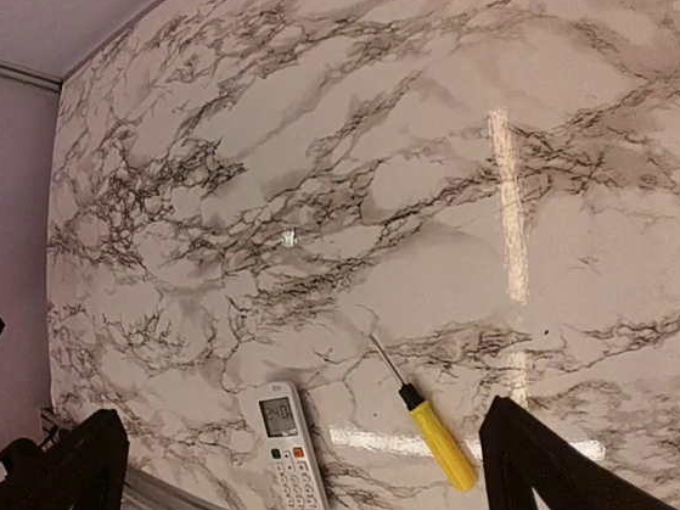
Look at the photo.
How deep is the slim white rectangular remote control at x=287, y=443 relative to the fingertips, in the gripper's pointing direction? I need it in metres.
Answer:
About 0.155 metres.
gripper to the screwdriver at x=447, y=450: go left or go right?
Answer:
Right.
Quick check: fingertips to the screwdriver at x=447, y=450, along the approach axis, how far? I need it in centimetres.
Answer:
About 10.1 centimetres.
